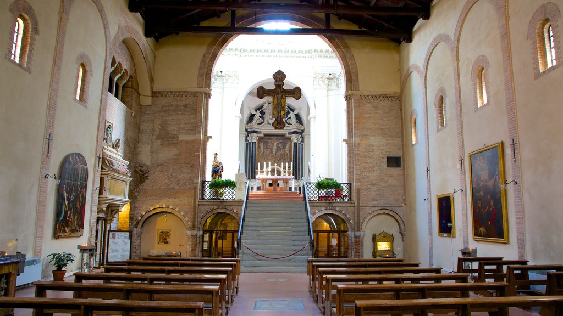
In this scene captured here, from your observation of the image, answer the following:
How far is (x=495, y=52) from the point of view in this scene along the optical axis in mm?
11898

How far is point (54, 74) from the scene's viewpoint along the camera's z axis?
446 inches

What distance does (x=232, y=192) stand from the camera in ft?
64.2

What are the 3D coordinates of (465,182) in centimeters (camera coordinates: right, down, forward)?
(576, 77, 1351)

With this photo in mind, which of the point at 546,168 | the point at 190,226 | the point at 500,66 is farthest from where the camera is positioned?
the point at 190,226

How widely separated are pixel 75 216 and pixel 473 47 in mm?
12961

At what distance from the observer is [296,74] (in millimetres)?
28109

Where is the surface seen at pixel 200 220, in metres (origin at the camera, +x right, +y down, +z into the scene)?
(-3.52, 2.73, 18.86)

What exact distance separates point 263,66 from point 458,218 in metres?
17.7

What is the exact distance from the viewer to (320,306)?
8.02 meters

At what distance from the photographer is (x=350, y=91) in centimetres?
2009

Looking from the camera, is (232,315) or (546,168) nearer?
(232,315)

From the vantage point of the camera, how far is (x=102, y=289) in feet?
19.5

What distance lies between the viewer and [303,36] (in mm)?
27828

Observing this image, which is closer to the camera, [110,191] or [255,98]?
[110,191]

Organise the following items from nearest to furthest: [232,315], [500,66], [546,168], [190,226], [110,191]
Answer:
[232,315]
[546,168]
[500,66]
[110,191]
[190,226]

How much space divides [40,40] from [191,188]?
955 centimetres

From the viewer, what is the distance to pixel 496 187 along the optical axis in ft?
38.3

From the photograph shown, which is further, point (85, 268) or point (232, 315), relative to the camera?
point (85, 268)

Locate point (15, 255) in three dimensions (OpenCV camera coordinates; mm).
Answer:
(-5848, 2155, 9469)

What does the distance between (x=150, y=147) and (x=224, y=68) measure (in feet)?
34.5

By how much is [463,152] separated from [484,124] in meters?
1.48

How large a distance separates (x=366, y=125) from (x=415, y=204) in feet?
14.0
